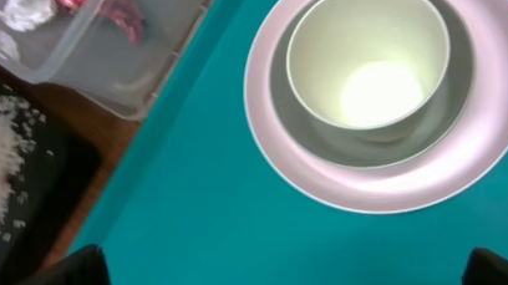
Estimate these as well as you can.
> Would moving the gripper ahead by 0.08 meters leave its fingertips short of the cup at (369, 85)? (yes/no)
Yes.
> In which direction, left or right, would the round plate at (487, 122) need to slide to be horizontally centred in this wrist-camera image?
left
> Tell me if the cup at (369, 85) is on the right or left side of the gripper as shown in the photo.
right
> Does pushing the gripper 0.3 meters ahead make its fingertips undershoot the round plate at (487, 122)? (yes/no)
No.
